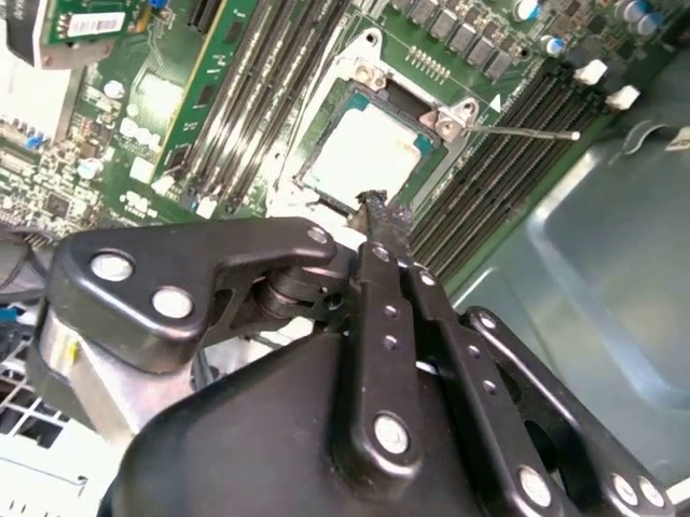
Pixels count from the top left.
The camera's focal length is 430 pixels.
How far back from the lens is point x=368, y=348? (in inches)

That's 3.0 inches.

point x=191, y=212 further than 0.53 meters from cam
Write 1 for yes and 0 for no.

0

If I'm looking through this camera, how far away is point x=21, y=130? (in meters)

0.215 meters from the camera.

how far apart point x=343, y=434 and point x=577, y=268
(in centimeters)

About 16.4 centimeters.

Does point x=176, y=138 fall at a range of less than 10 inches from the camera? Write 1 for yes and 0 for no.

1

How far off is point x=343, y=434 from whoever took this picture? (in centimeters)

It's about 6.1 centimeters away.

